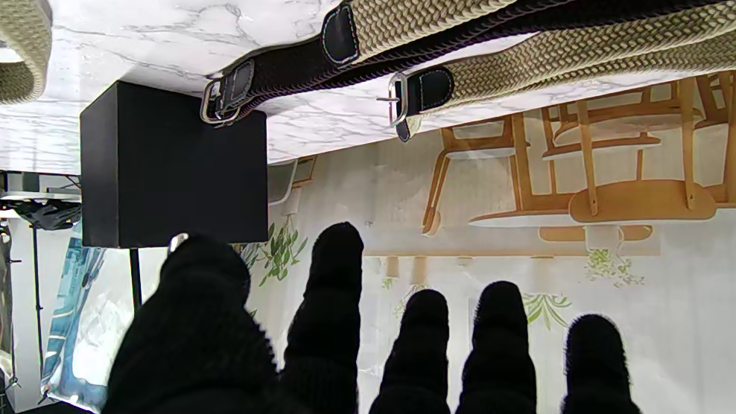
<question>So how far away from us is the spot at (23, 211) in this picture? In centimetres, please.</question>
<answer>154.0cm</answer>
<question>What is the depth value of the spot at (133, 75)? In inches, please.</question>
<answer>14.1in</answer>
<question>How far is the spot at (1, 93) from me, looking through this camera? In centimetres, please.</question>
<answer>30.5cm</answer>
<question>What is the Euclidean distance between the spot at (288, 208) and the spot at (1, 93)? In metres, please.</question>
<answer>0.670m</answer>
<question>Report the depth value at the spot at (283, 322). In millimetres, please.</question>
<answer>872mm</answer>
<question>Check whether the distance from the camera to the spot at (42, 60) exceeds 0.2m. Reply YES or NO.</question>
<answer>YES</answer>
